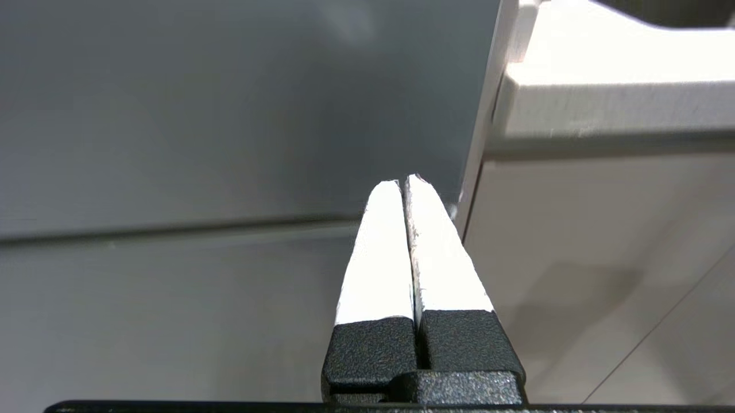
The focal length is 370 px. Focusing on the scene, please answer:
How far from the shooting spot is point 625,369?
2.120 feet

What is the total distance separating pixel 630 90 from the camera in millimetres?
268

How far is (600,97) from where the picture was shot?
270 millimetres

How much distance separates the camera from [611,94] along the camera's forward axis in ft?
0.881

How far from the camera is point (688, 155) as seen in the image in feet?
1.050

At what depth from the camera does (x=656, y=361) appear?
24.79 inches

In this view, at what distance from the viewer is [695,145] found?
1.027ft

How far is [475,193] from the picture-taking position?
0.324 meters
